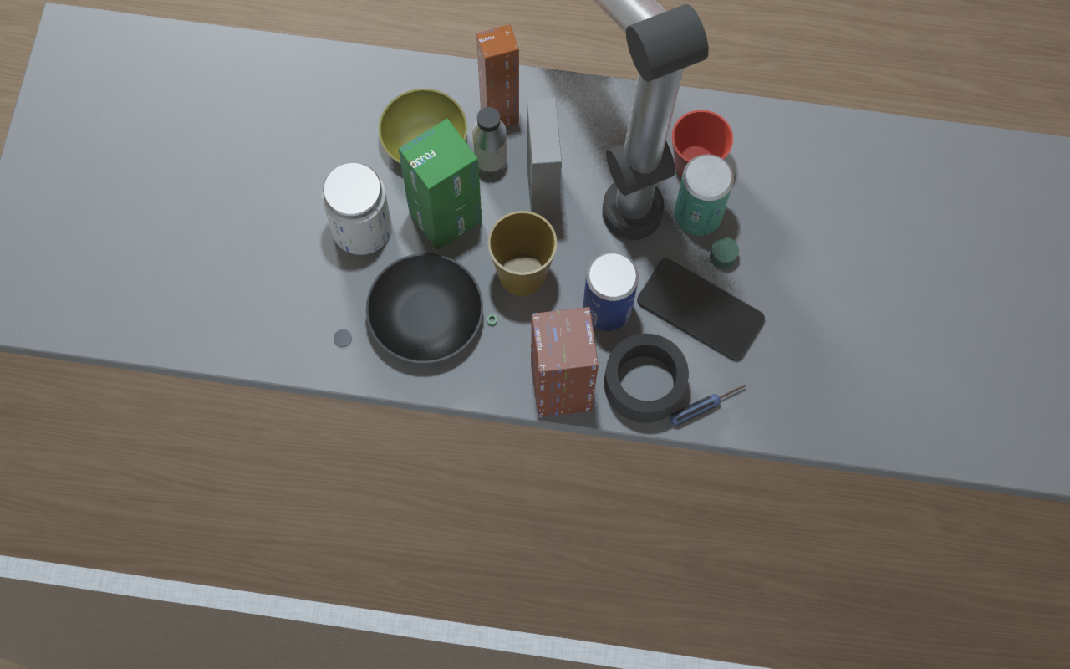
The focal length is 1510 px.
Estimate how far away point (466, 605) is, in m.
2.755
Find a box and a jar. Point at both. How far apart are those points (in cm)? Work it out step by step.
Box: pixel (563, 361), depth: about 178.3 cm
Jar: pixel (357, 208), depth: about 191.3 cm
Offset in the image plane: about 32.3 cm
Depth offset = 191.3 - 178.3 = 13.0 cm
Straight-line distance = sqrt(offset in the image plane^2 + depth offset^2) = sqrt(32.3^2 + 13.0^2) = 34.8 cm
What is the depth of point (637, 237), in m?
2.028
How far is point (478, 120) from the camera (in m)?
1.954
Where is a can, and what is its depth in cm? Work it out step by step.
Location: (610, 290)
Opposite edges: (585, 286), (634, 296)
Span in pixels = sqrt((634 - 585)^2 + (296 - 286)^2) = 50 px
Real span: about 6.3 cm
Depth = focal length * real span / span in pixels = 1510 * 6.3 / 50 = 190.3 cm
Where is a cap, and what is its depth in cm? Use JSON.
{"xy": [724, 252], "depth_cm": 200.9}
